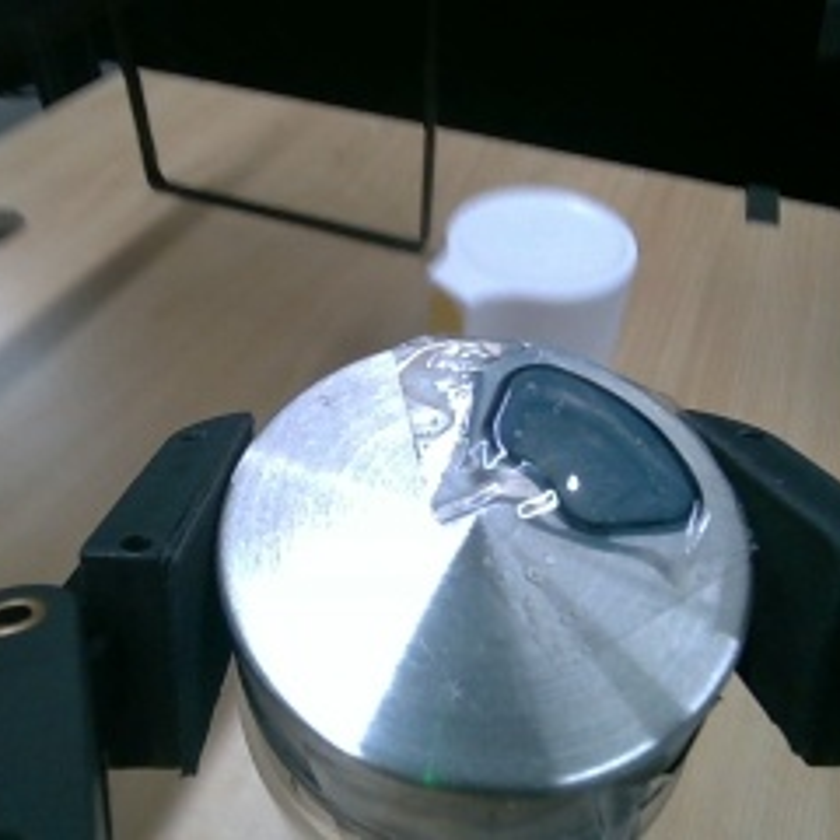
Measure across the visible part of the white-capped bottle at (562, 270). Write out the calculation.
Real span: about 9.0 cm
Endpoints: (443, 246), (632, 285)
Span in the image = sqrt((632 - 443)^2 + (285 - 246)^2) = 193 px
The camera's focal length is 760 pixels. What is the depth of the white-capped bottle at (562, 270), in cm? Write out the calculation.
Distance = focal length * real span / span in the image = 760 * 9.0 / 193 = 35.4 cm
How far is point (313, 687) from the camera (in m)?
0.070
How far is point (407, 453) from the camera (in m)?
0.086
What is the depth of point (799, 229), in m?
0.668
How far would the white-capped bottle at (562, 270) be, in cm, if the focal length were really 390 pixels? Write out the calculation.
Distance = focal length * real span / span in the image = 390 * 9.0 / 193 = 18.2 cm
